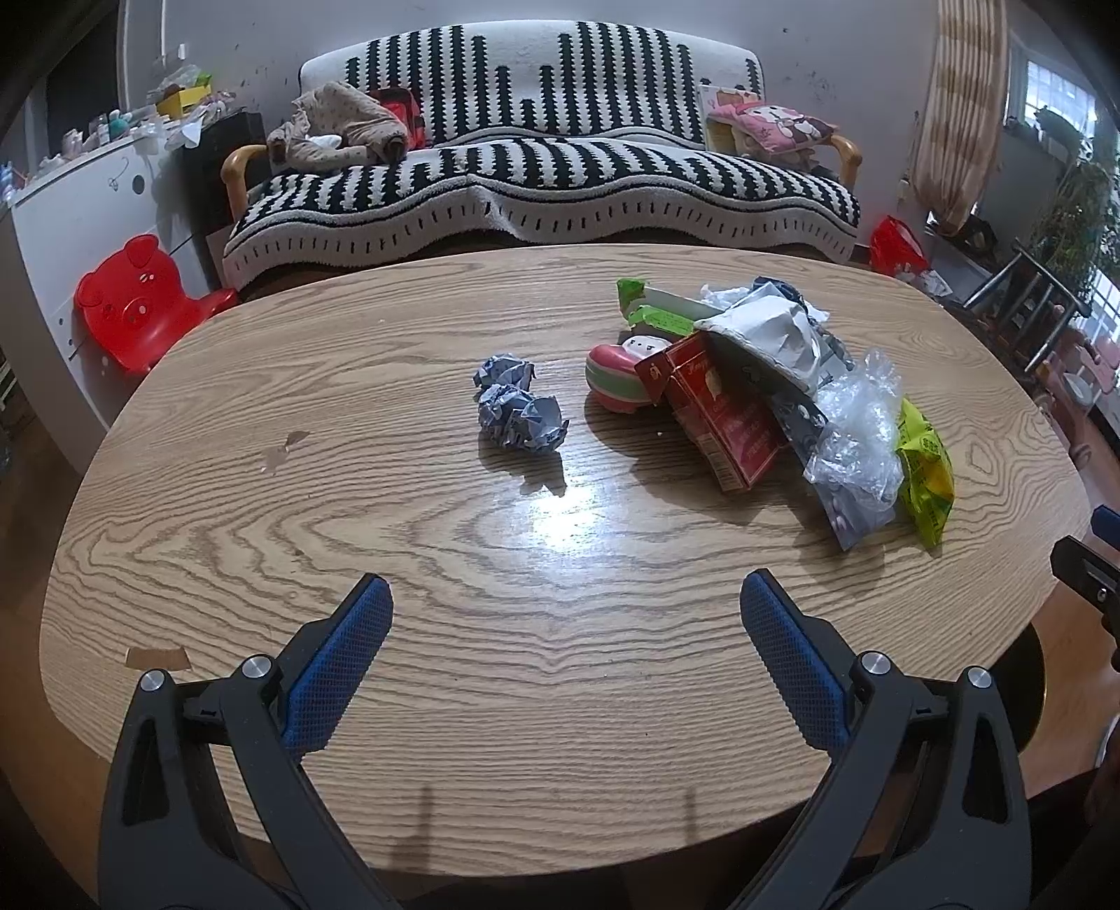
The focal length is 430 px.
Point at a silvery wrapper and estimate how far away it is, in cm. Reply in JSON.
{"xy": [515, 418], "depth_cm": 22.7}
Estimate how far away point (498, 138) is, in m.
0.998
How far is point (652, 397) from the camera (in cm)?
22.7
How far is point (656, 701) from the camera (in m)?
0.157
